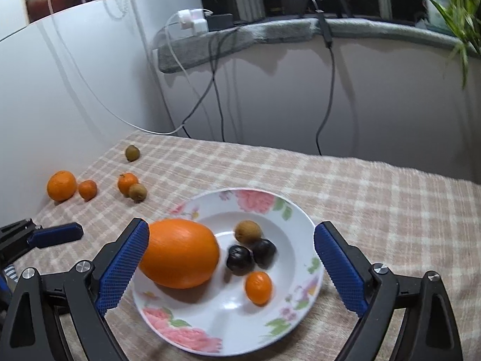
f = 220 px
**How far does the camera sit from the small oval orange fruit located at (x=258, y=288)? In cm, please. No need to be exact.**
About 15 cm.

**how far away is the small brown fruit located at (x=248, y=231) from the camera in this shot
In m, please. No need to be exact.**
About 0.20 m.

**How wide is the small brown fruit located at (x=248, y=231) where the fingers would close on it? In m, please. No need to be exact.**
About 0.03 m.

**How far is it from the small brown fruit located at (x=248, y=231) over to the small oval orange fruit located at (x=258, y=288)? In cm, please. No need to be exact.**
About 6 cm.

